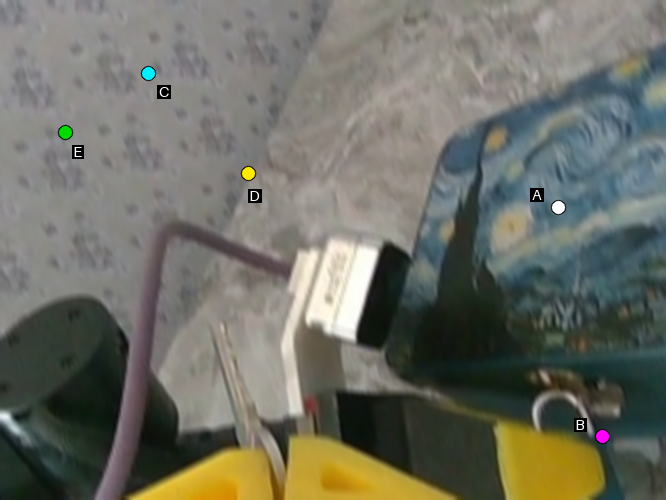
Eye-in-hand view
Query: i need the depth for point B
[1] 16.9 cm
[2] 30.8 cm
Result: [2] 30.8 cm
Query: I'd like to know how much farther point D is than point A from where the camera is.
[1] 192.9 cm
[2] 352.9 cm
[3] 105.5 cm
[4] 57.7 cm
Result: [4] 57.7 cm
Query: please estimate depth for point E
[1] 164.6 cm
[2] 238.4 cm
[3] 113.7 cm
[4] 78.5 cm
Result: [4] 78.5 cm
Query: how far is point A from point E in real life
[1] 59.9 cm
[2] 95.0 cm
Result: [1] 59.9 cm
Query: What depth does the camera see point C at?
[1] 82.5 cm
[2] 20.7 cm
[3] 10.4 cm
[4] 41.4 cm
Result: [1] 82.5 cm
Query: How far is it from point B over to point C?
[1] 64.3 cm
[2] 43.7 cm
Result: [1] 64.3 cm
